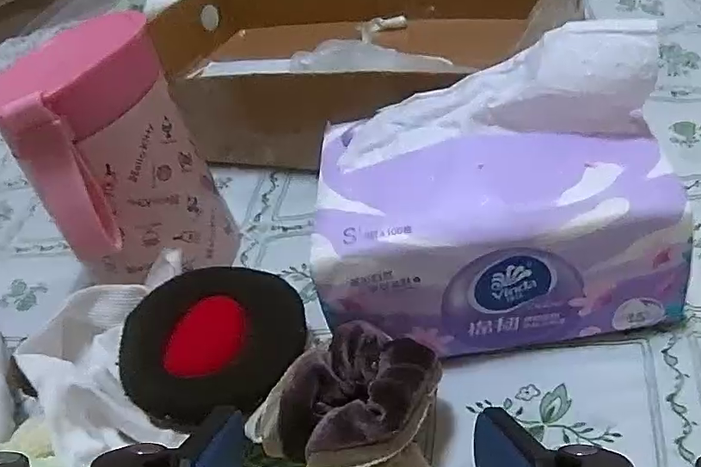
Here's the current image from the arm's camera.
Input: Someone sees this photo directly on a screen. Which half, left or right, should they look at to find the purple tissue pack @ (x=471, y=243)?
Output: Right
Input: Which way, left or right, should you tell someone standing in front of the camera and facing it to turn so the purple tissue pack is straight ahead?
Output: Left
